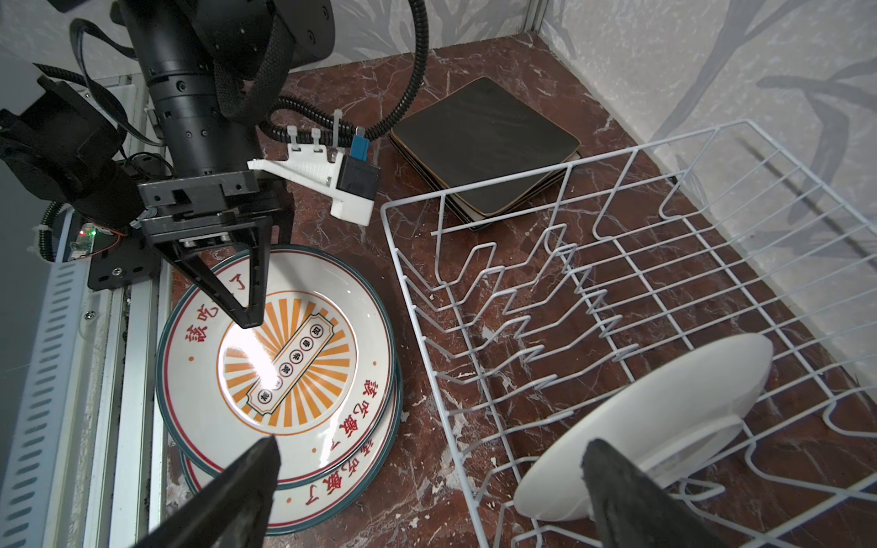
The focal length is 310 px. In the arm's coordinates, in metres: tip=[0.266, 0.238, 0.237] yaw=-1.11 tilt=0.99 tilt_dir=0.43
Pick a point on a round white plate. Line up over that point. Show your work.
Round white plate: at (665, 412)
Spot straight below the gripper: (413, 460)
Gap right in the picture ≈ 0.129 m
Gap up in the picture ≈ 0.017 m
Picture right, in the arm's axes = (cos(yaw), sin(yaw)) = (cos(-1.11), sin(-1.11)) = (0.445, -0.896)
Picture up, in the arm's axes = (-sin(yaw), cos(yaw)) = (0.896, 0.445)
Move = gap right × picture right + gap up × picture up = 0.129 × (0.445, -0.896) + 0.017 × (0.896, 0.445) = (0.073, -0.108) m
New position = tip + move = (0.266, 0.238) + (0.073, -0.108) = (0.339, 0.130) m
Length of the move = √(0.073² + (-0.108)²) = 0.130 m
Lined up already (within 0.02 m)? 0.130 ≥ 0.02, so no
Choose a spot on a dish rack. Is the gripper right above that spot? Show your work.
Dish rack: at (617, 293)
Spot straight below the gripper: (413, 460)
Gap right in the picture ≈ 0.251 m
Gap up in the picture ≈ 0.166 m
Picture right, in the arm's axes = (cos(yaw), sin(yaw)) = (cos(-1.11), sin(-1.11)) = (0.445, -0.896)
Picture up, in the arm's axes = (-sin(yaw), cos(yaw)) = (0.896, 0.445)
Move = gap right × picture right + gap up × picture up = 0.251 × (0.445, -0.896) + 0.166 × (0.896, 0.445) = (0.260, -0.151) m
New position = tip + move = (0.266, 0.238) + (0.260, -0.151) = (0.526, 0.087) m
Length of the move = √(0.260² + (-0.151)²) = 0.301 m
Lined up (within 0.02 m)? 0.301 ≥ 0.02, so no
